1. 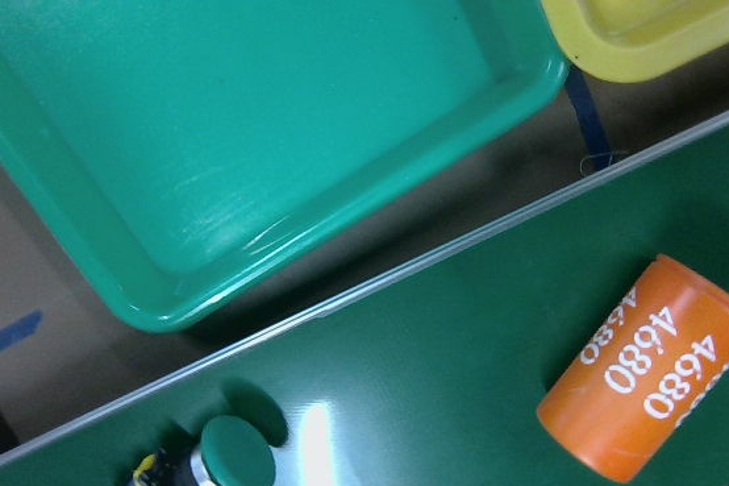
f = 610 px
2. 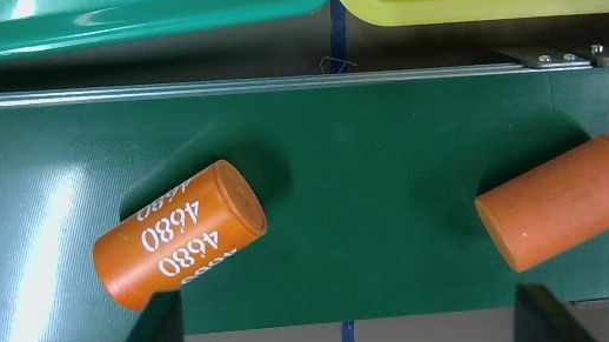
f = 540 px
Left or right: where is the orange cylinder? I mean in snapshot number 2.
left

